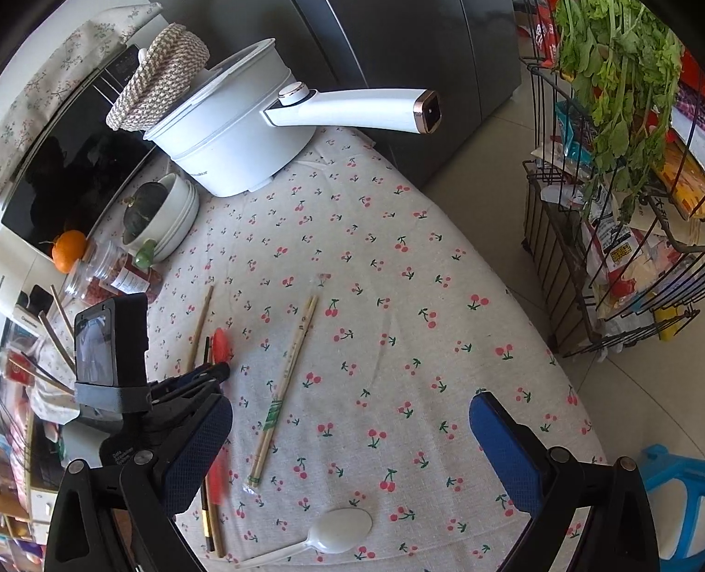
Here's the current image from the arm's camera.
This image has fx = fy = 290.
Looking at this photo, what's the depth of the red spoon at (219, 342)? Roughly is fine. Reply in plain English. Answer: Around 27 centimeters.
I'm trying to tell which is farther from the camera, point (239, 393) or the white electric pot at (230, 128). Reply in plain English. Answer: I think the white electric pot at (230, 128).
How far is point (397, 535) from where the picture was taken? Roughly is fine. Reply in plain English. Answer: The depth is 14 centimeters.
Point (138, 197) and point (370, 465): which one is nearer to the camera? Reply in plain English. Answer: The closer one is point (370, 465).
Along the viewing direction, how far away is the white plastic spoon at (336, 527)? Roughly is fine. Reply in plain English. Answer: Maybe 16 centimeters.
